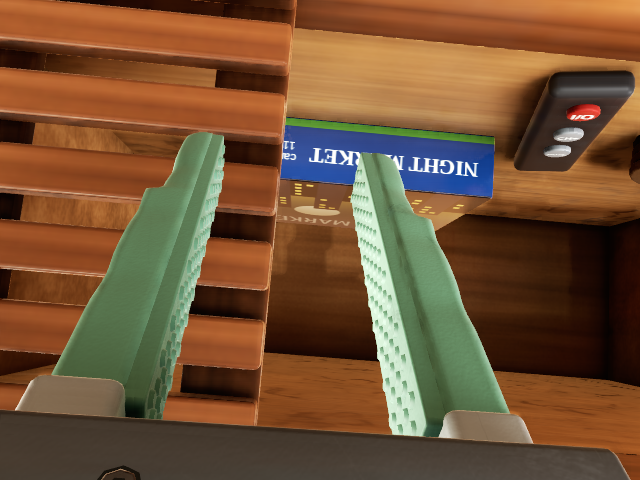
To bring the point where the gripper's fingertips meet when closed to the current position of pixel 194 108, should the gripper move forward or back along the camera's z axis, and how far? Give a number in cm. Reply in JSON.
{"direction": "forward", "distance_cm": 3.9}

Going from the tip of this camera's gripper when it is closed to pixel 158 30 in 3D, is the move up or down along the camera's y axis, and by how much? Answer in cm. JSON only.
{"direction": "up", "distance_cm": 5.9}

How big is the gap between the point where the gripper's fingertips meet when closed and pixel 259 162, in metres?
0.05

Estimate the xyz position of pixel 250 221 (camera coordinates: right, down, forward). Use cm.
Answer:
(-2.8, -0.7, 21.3)

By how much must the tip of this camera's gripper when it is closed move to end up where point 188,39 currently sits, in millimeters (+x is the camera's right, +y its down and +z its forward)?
(-42, -56, 42)

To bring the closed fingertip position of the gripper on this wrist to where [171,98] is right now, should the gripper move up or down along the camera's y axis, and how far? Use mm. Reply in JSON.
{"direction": "up", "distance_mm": 32}

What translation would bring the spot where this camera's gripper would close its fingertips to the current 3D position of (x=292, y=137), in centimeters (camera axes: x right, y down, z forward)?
(-1.2, -5.6, 24.1)

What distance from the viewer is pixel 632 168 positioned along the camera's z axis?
0.39 metres

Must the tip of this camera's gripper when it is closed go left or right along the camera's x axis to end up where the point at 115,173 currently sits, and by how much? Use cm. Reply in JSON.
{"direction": "left", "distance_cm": 6.7}

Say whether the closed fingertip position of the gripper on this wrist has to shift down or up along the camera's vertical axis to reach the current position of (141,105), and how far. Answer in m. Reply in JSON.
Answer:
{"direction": "up", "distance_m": 0.029}

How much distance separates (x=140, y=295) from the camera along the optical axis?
9.3 centimetres

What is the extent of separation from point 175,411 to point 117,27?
14.7cm

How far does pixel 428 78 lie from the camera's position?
0.33 meters

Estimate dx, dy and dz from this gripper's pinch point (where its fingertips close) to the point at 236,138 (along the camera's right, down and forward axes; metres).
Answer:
(-0.024, -0.018, 0.045)

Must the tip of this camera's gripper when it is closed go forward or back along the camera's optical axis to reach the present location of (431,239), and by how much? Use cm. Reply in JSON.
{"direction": "back", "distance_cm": 4.1}

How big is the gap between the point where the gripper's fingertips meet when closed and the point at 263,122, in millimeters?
47

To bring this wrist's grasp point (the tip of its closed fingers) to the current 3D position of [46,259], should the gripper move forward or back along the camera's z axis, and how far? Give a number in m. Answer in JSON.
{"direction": "forward", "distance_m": 0.029}

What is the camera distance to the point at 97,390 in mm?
73

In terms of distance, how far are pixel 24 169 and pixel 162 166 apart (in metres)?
0.05

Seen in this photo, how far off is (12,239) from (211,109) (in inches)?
3.42
